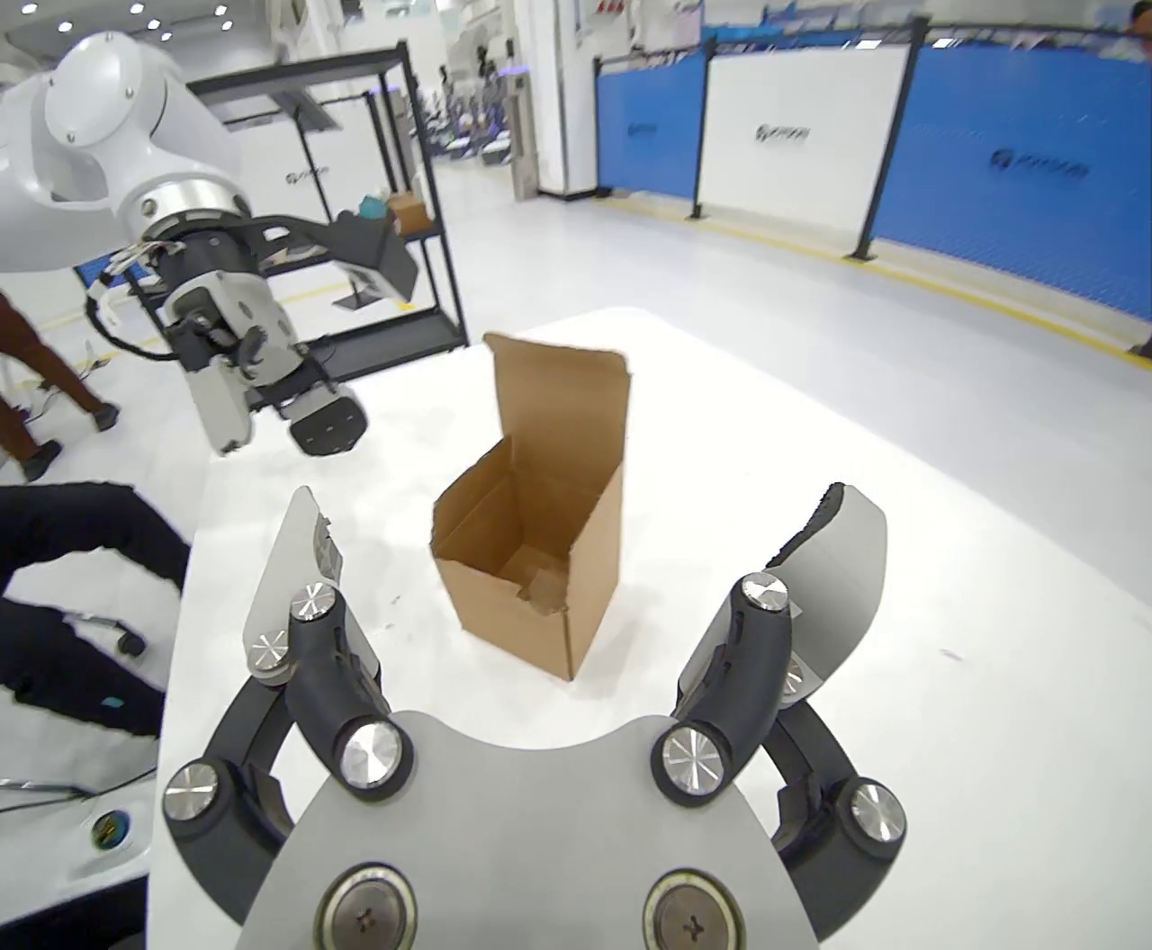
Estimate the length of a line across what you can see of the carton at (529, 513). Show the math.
Real span: about 17.9 cm
Edges: (509, 653), (555, 345)
Span in pixels = sqrt((555 - 509)^2 + (653 - 345)^2) = 311 px
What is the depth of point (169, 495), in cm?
152.7
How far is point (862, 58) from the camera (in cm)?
182.0
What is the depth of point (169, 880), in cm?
20.1
